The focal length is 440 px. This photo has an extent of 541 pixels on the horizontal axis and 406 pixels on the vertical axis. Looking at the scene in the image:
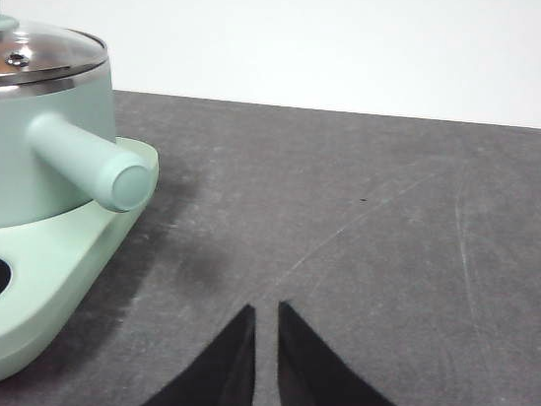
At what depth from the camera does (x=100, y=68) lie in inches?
11.60

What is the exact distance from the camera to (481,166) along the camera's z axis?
1.836 ft

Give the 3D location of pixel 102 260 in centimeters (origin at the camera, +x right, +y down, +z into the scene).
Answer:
(-10.9, 3.8, 28.9)

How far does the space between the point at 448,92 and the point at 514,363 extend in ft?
1.640

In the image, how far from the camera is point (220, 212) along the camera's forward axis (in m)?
0.420

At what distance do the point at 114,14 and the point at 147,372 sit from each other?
59.5 cm

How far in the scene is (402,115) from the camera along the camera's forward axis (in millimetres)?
712

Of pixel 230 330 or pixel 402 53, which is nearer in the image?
pixel 230 330

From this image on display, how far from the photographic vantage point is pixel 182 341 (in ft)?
0.914

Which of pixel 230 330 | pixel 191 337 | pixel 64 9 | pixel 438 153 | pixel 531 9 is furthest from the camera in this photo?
pixel 64 9

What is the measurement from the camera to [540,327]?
31.3cm

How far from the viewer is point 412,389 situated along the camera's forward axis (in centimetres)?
25.9

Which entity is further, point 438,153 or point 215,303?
point 438,153

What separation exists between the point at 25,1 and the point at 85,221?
0.564 m

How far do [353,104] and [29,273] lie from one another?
57.1 centimetres

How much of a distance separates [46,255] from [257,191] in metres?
0.240

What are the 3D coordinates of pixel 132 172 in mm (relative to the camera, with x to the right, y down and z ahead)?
(-69, -15, 221)

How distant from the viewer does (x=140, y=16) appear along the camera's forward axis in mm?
678

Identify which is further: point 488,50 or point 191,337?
point 488,50

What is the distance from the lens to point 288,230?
40.1 centimetres

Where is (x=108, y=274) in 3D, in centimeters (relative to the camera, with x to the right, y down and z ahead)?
(-12.1, 5.3, 33.0)

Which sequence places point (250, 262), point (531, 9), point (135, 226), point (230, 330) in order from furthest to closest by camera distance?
point (531, 9) → point (135, 226) → point (250, 262) → point (230, 330)

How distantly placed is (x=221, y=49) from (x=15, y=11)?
1.057 feet
